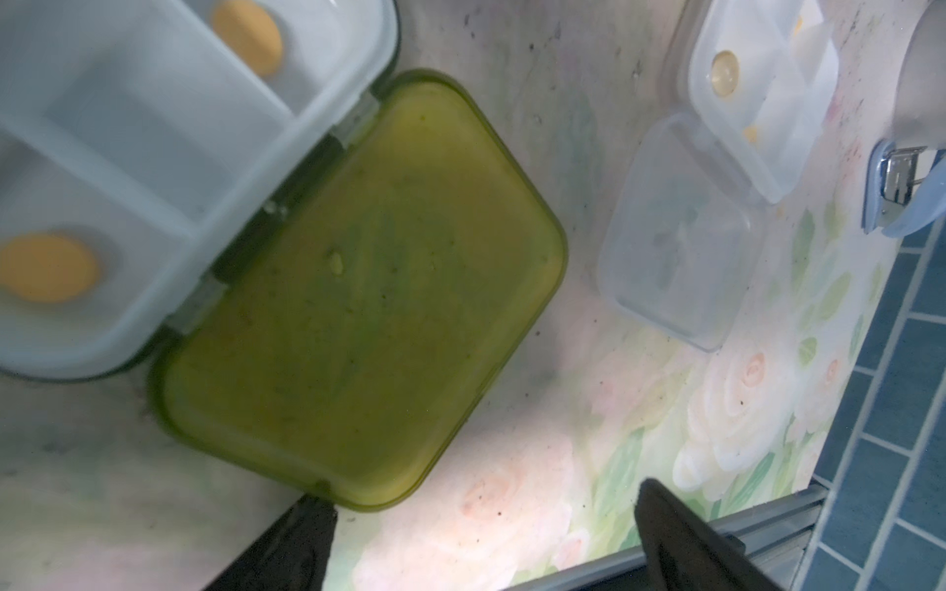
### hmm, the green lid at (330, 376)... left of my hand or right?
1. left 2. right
1

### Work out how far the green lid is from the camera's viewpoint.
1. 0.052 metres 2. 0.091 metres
2

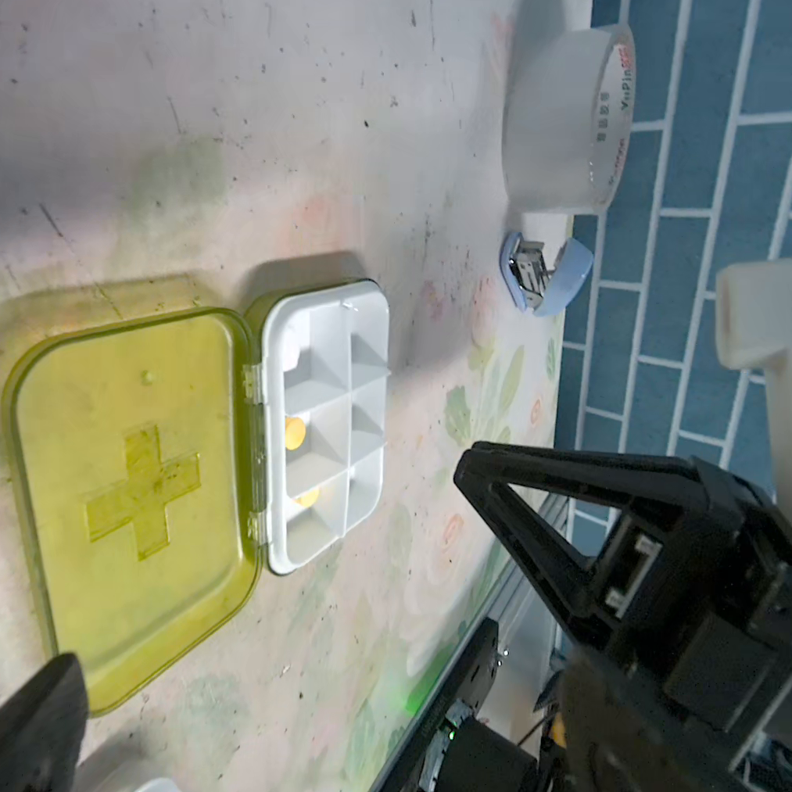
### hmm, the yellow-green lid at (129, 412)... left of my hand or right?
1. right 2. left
2

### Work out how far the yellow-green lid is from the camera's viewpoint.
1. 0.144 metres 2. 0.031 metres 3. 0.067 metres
1

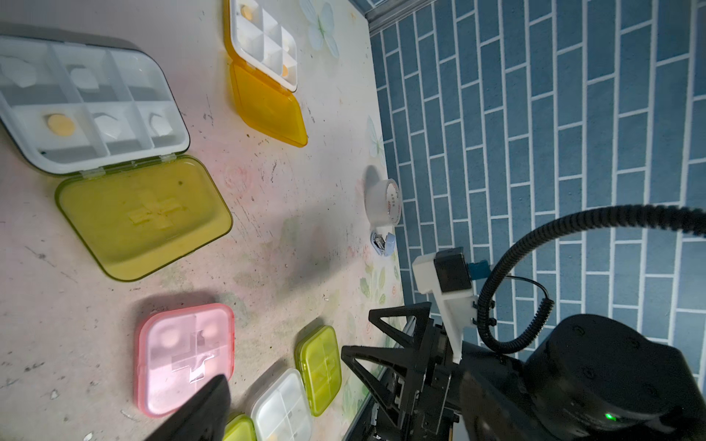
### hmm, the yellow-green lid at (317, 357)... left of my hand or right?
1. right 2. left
2

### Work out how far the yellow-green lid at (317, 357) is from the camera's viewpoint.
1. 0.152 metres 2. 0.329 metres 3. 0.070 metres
2

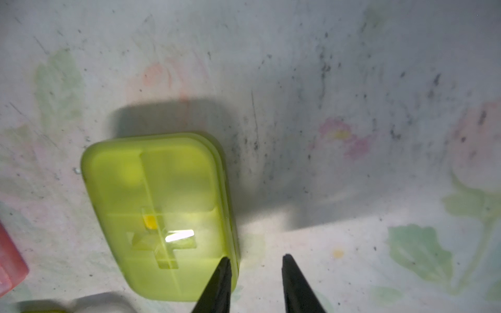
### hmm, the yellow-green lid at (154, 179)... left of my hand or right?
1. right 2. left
2

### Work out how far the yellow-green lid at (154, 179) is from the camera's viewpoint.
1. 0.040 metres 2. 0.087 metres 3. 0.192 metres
2

